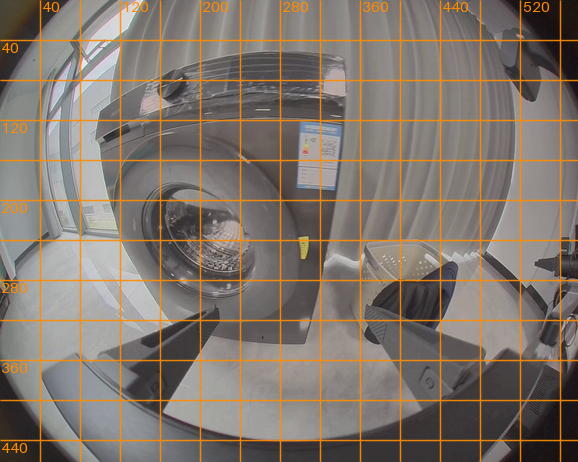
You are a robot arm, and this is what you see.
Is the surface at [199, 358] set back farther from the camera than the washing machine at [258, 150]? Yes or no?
yes
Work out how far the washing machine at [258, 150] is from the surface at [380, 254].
648 mm
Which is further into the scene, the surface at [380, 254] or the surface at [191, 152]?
the surface at [380, 254]
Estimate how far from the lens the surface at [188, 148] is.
232 mm
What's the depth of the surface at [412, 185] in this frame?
832 mm
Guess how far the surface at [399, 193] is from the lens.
796 mm
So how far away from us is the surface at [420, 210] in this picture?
839 mm
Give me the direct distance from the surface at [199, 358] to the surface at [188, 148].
698 mm
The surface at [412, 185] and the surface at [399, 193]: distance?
168 mm
